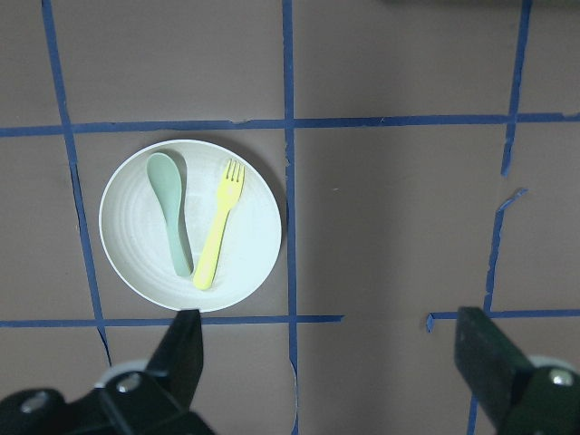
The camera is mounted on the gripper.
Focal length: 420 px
how far left or right do the fingers have to go to be in line with the plate @ column 131, row 221
A rough figure will do. Don't use digits.
Answer: left two hundred seven millimetres
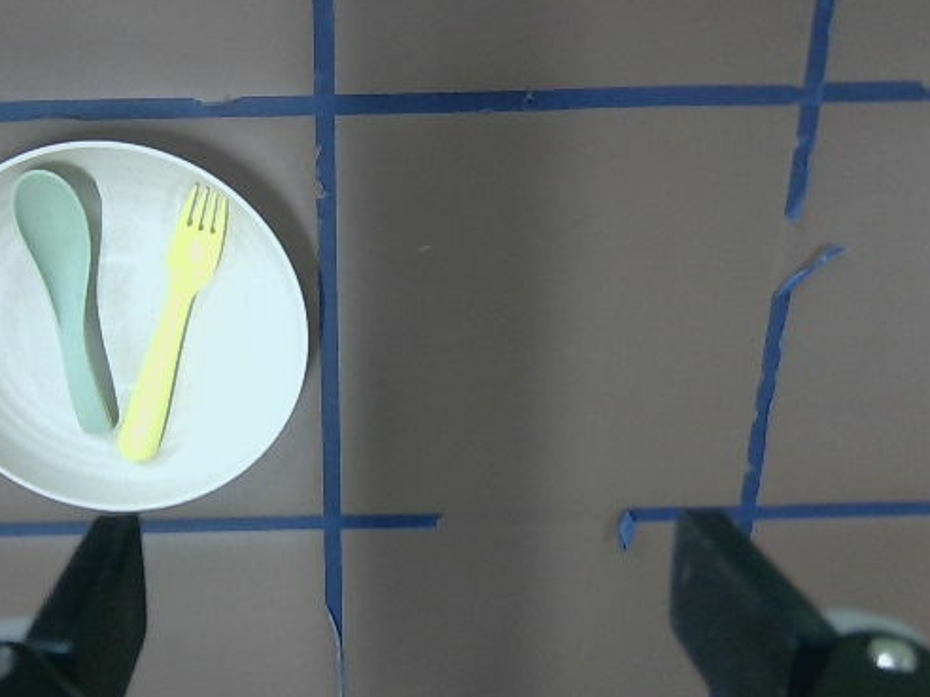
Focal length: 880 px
how far left or right do the fingers have to go to be in line with the fork @ column 195, row 254
A rough figure will do. Don't use digits.
Answer: left ninety-three millimetres
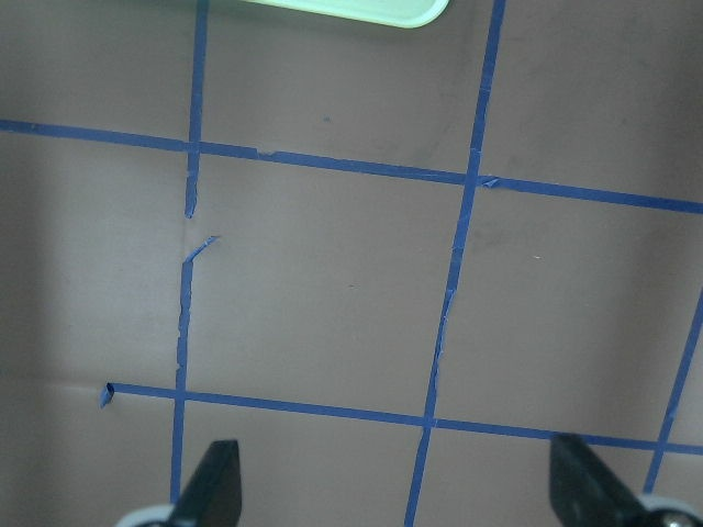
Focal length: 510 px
how far left or right do the fingers have to go to be in line with the blue tape grid @ column 193, row 147
A rough figure will do. Don't use digits.
Answer: left one hundred fifty-two millimetres
